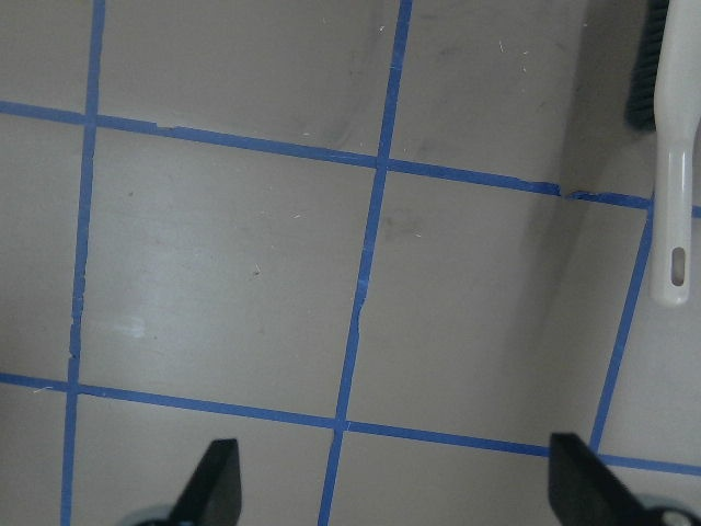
Homework: given the wrist camera view, must the robot's hand move up or down to point directly at the handle seen at (673, 183)?
Options: down | up
Answer: up
Give the horizontal offset in the image from the fingertips to the handle seen at (673, 183).
Options: 21.5cm to the left | 21.5cm to the right
Answer: 21.5cm to the right
Could you estimate how far the handle seen at (673, 183) is from the camera?
Options: 36.3cm | 76.1cm | 159.7cm | 335.1cm
Answer: 36.3cm
